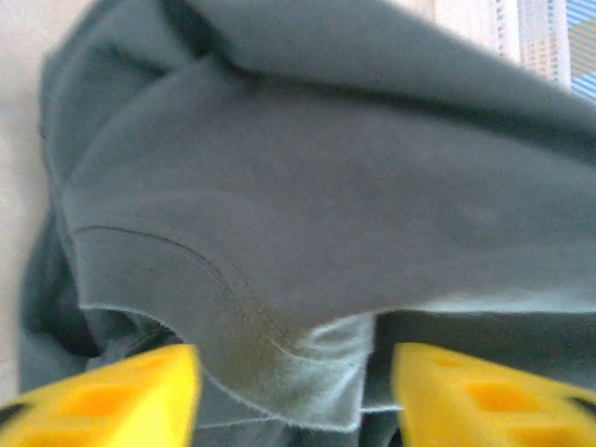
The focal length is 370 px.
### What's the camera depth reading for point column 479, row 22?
0.58 meters

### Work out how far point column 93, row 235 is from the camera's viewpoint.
0.11 meters

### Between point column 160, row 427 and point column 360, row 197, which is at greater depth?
Point column 360, row 197

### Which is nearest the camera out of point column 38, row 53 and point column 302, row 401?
Point column 302, row 401

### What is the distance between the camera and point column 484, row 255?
0.08 meters

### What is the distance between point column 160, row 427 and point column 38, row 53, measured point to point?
0.19 meters

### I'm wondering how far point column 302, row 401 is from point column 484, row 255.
0.06 meters

